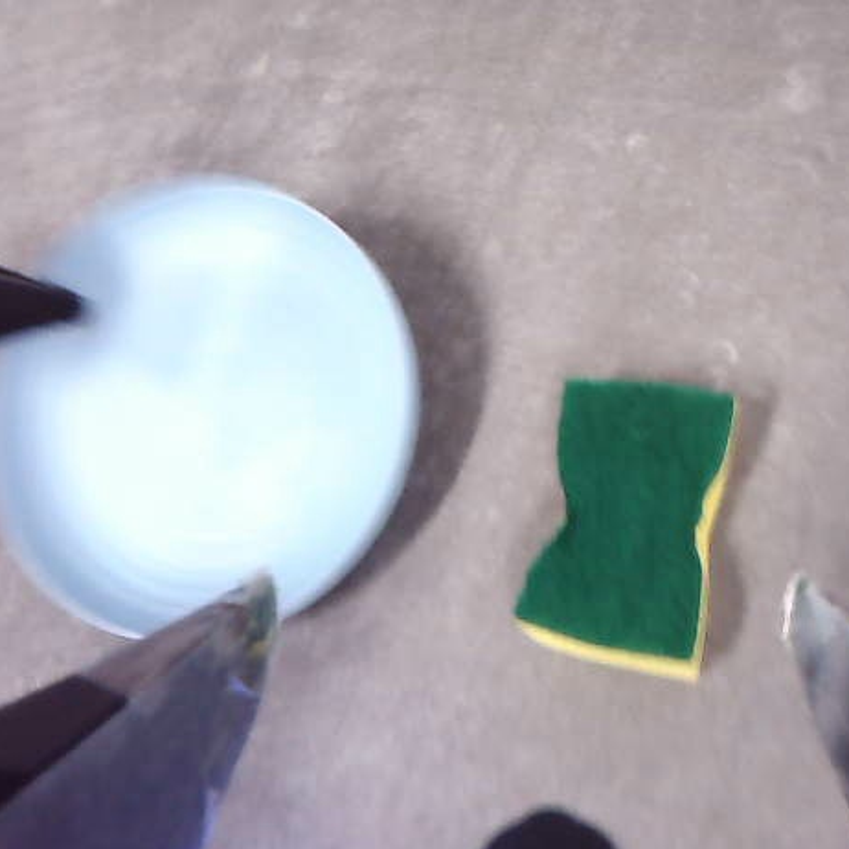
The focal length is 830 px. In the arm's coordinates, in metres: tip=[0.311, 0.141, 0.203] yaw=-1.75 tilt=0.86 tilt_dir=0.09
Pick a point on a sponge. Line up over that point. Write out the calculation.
Sponge: pixel (618, 592)
Spot straight below the gripper: (680, 732)
Error right in the picture ≈ -0.015 m
Error up in the picture ≈ 0.042 m
Picture right, in the arm's axes = (cos(yaw), sin(yaw)) = (cos(-1.75), sin(-1.75)) = (-0.178, -0.984)
Picture up, in the arm's axes = (-sin(yaw), cos(yaw)) = (0.984, -0.178)
Move = error right * picture right + error up * picture up = -0.015 * (-0.178, -0.984) + 0.042 * (0.984, -0.178) = (0.044, 0.007) m
Goal = tip + move = (0.311, 0.141) + (0.044, 0.007) = (0.355, 0.148) m
Length of the move = sqrt(0.044^2 + 0.007^2) = 0.045 m
Lined up already (within 0.02 m)? 0.045 >= 0.02, so no
